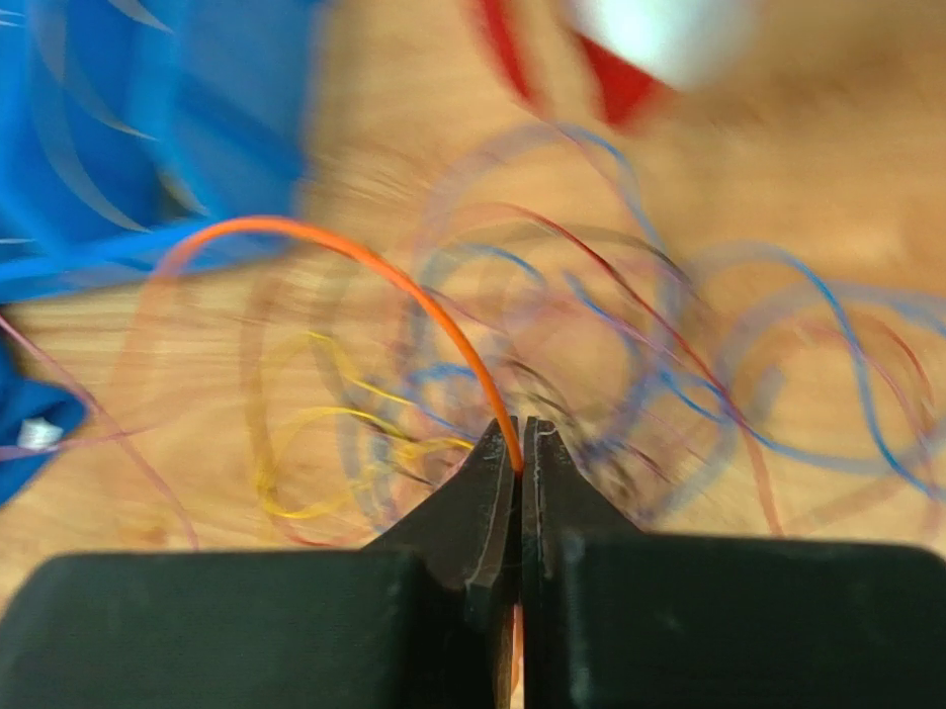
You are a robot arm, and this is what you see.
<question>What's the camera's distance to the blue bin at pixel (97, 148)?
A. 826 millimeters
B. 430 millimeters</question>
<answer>B.</answer>
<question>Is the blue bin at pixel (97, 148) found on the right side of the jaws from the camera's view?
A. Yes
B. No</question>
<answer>B.</answer>
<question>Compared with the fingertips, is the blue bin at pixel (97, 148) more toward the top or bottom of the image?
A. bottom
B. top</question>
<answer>B.</answer>
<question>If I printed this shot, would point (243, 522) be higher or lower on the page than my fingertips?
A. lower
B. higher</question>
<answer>A.</answer>
